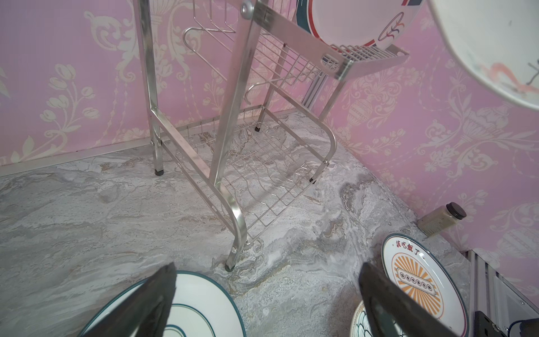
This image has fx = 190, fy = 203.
Input: would 0.8m of forward travel leave the gripper short of the dish rack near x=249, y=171
Yes or no?
Output: No
Input: gripper has to go right for the dish rack? Yes or no?
Output: No
